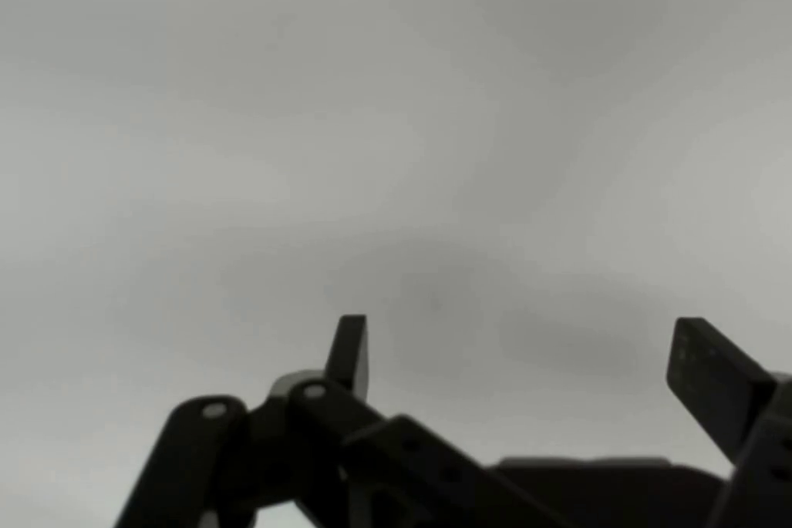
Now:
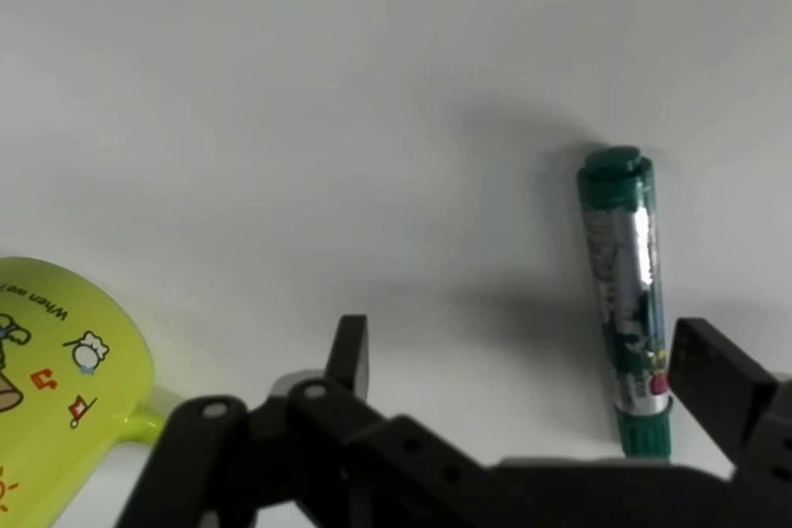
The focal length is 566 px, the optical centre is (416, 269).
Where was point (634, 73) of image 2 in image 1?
out of view
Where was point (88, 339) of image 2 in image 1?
out of view
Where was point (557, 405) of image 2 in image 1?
out of view
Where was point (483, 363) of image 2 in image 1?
out of view
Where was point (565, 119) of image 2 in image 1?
out of view
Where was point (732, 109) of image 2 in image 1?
out of view
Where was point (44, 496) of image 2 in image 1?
out of view
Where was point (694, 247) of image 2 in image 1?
out of view
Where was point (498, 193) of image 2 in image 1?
out of view
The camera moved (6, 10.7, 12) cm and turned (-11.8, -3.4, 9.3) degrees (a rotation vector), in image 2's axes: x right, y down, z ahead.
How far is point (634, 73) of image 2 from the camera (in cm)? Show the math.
In image 1: out of view, so can't triangulate
Depth by eye ≈ 15.0 cm
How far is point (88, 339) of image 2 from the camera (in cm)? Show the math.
In image 1: out of view, so can't triangulate
Depth by eye ≈ 19.6 cm
